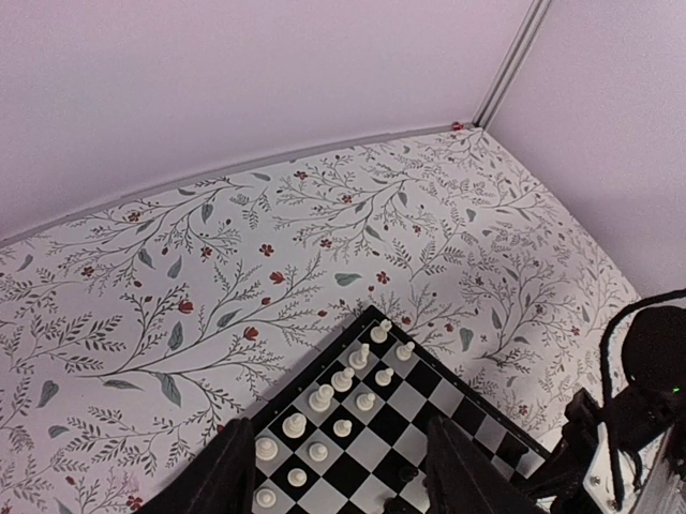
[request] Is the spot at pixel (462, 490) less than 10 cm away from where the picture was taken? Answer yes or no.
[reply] Yes.
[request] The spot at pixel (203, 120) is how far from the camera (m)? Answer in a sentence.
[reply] The spot at pixel (203, 120) lies at roughly 0.434 m from the camera.
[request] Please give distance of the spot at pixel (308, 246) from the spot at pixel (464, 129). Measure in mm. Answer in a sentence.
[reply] Taking depth into account, the spot at pixel (308, 246) and the spot at pixel (464, 129) are 544 mm apart.
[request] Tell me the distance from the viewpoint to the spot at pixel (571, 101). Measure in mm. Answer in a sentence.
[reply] From the viewpoint of this photo, the spot at pixel (571, 101) is 619 mm away.
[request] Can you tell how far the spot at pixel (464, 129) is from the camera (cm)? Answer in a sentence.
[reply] From the viewpoint of this photo, the spot at pixel (464, 129) is 77.8 cm away.
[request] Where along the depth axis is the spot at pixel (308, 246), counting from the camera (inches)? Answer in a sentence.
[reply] Relative to the camera, the spot at pixel (308, 246) sits at a depth of 17.3 in.
